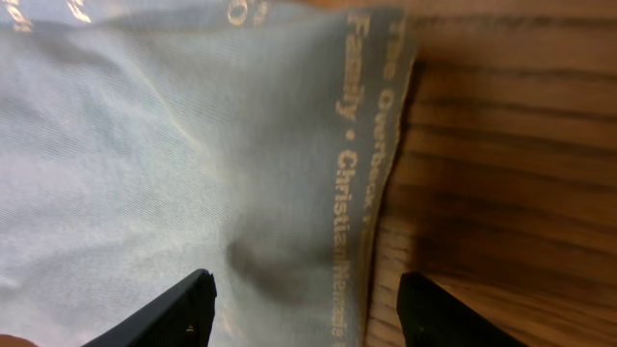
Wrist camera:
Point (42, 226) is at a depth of 141 millimeters.
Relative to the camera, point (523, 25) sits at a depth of 79 millimeters.
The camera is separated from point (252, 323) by 126 millimeters.
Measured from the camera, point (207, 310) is 91 millimeters away.
